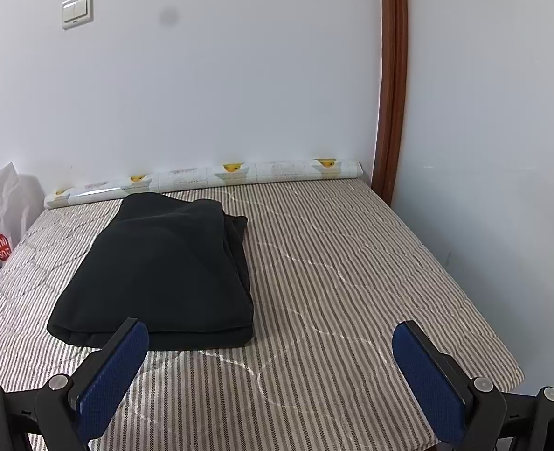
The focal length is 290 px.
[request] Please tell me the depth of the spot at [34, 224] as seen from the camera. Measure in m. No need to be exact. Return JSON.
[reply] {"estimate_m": 0.57}
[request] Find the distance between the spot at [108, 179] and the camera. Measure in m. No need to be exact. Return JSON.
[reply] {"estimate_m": 0.68}
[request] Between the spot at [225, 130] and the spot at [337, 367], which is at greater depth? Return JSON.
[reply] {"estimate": "spot at [225, 130]"}
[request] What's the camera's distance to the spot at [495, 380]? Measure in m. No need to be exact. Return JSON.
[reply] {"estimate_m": 0.26}
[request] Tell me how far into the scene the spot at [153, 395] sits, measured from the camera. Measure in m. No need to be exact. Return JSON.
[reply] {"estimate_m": 0.27}
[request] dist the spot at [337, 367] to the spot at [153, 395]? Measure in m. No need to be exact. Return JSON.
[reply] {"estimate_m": 0.22}
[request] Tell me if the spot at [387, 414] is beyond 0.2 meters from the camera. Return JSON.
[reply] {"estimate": true}
